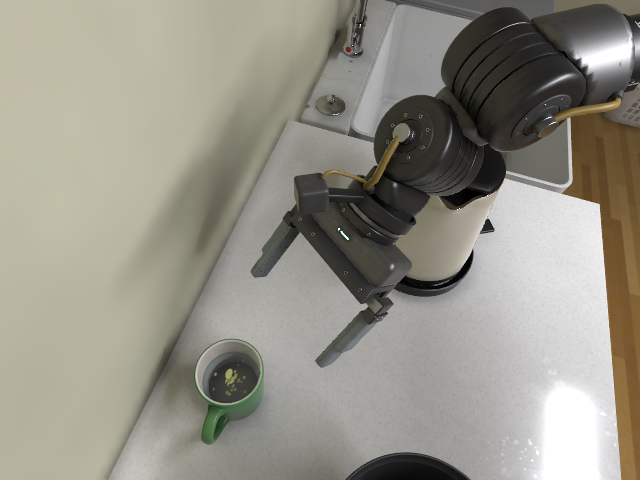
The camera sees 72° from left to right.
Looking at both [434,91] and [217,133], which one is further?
[434,91]

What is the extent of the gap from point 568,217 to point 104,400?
794 mm

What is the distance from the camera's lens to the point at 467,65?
12.77 inches

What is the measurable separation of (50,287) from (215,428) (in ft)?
0.973

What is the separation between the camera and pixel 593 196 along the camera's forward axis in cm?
208.5

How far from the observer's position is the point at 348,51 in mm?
1034

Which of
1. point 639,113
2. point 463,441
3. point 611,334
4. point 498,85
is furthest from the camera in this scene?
point 639,113

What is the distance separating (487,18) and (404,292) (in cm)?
44.3

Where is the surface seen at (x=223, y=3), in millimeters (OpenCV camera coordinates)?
(-102, -251, 466)

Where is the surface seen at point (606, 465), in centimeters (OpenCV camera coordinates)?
(37.8, 29.7, 58.0)

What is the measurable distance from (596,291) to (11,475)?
0.802 meters

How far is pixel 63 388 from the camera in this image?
0.381 m

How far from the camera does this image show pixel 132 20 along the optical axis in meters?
0.329

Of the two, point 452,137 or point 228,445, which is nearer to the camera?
point 452,137

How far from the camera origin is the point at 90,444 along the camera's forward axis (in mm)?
460

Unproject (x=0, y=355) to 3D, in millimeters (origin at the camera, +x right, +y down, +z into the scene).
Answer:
(-215, 78, 296)

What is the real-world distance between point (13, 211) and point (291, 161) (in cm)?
58.6

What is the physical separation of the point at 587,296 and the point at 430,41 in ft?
2.990

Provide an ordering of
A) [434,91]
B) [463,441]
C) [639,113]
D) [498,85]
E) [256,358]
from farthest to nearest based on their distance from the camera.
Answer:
[639,113], [434,91], [463,441], [256,358], [498,85]

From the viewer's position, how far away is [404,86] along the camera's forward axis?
1446mm

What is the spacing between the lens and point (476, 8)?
1295mm

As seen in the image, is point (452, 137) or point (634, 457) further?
point (634, 457)

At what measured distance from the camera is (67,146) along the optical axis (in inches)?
11.84
